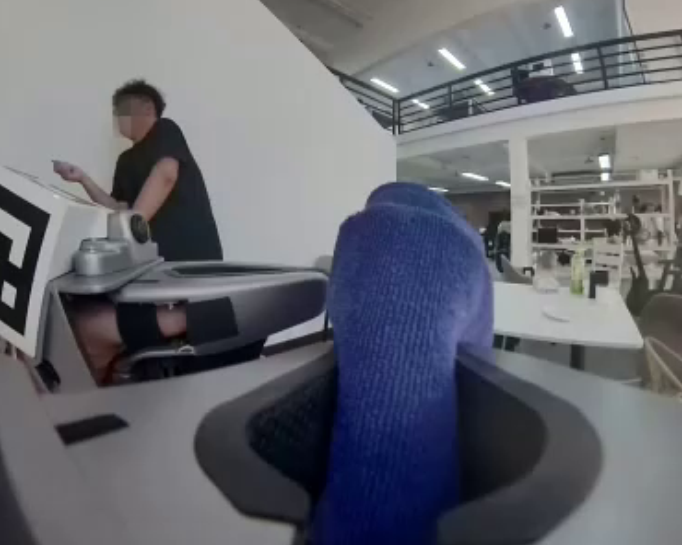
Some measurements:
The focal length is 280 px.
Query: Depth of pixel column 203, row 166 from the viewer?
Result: Estimated at 172 cm.
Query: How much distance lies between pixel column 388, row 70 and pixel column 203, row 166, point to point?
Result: They're about 718 cm apart.
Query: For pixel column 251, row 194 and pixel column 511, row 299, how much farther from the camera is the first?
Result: By about 85 cm.
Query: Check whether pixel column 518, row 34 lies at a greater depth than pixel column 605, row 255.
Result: Yes
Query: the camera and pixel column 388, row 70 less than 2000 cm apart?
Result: Yes
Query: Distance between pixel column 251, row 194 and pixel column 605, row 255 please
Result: Around 351 cm, point to point.
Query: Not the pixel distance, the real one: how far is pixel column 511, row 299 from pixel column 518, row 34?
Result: I'd say 686 cm.
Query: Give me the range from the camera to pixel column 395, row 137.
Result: The depth is 479 cm.
